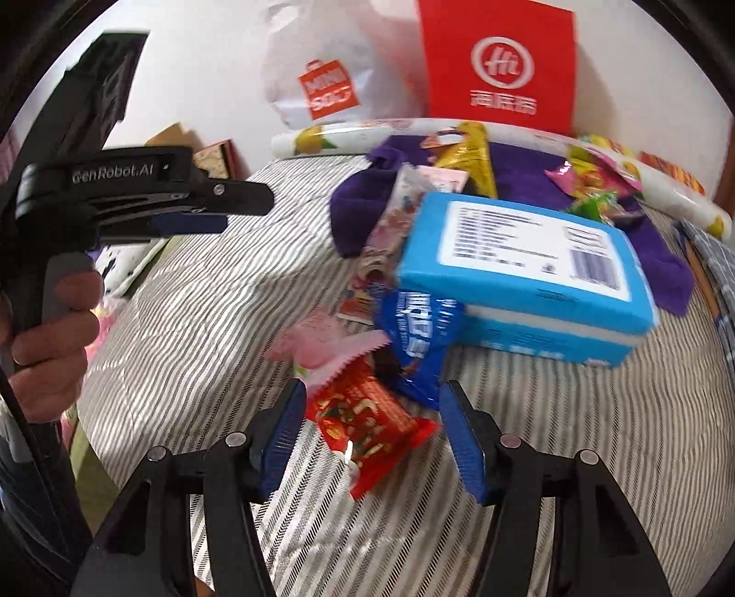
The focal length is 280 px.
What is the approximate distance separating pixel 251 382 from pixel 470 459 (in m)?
0.151

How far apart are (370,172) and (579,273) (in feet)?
0.725

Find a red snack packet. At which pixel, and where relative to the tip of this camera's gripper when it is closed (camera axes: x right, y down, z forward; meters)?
[368,423], offset (-0.004, 0.016, -0.002)

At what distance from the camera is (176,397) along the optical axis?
17.2 centimetres

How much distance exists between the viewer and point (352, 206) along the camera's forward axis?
22.3 centimetres

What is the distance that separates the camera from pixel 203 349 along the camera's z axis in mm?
198

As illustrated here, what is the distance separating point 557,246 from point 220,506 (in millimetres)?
183

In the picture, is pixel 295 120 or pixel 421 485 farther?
pixel 295 120

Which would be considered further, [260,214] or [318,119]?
[318,119]

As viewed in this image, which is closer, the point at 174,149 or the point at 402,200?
the point at 174,149

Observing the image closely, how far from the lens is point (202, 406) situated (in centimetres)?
16.6

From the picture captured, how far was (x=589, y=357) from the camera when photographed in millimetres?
139

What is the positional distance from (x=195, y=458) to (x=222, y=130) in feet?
2.809

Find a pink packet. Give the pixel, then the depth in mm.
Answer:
(322,340), 157 mm

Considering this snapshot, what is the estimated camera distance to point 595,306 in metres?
0.112

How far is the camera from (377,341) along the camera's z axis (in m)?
0.144

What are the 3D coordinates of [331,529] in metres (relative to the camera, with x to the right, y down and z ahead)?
(-0.022, 0.112, 0.113)

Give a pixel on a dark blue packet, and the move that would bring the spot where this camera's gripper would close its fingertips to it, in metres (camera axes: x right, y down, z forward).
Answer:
(421, 340), offset (0.022, -0.023, 0.009)

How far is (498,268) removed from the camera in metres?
0.131

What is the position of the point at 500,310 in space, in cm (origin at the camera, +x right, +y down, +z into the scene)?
(6.6, -0.1, 13.7)
